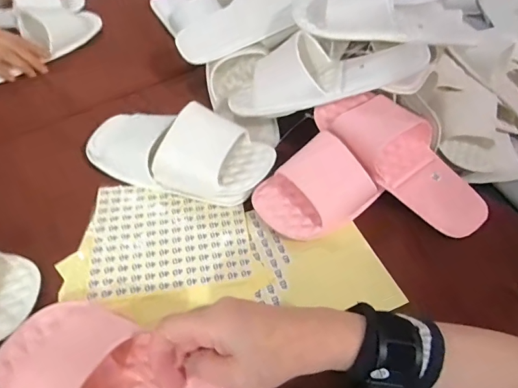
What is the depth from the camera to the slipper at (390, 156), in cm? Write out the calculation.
Opposite edges: (344, 99), (480, 227)
Physical size across the line of sight ≈ 22.1 cm
Size in the image = √((480 - 344)² + (227 - 99)²) = 187 px
Focal length ≈ 410 px
Distance = focal length · physical size / size in the image = 410 · 22.1 / 187 = 48.5 cm
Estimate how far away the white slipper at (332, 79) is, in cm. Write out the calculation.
Opposite edges: (228, 100), (428, 46)
Physical size across the line of sight ≈ 26.3 cm
Size in the image = √((428 - 228)² + (100 - 46)²) = 207 px
Distance = focal length · physical size / size in the image = 410 · 26.3 / 207 = 52.1 cm
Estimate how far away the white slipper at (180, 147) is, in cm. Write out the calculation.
Opposite edges: (96, 128), (272, 168)
Physical size across the line of sight ≈ 21.6 cm
Size in the image = √((272 - 96)² + (168 - 128)²) = 180 px
Distance = focal length · physical size / size in the image = 410 · 21.6 / 180 = 49.2 cm
